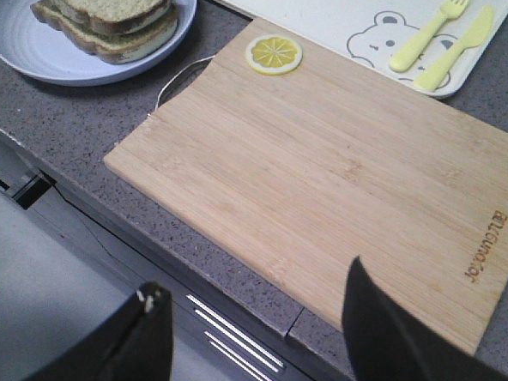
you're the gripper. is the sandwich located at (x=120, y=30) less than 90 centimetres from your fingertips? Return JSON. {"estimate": true}
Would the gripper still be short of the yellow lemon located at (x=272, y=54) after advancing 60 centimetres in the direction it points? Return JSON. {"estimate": false}
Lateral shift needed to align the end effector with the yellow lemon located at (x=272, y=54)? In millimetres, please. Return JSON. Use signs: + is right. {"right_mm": 21}
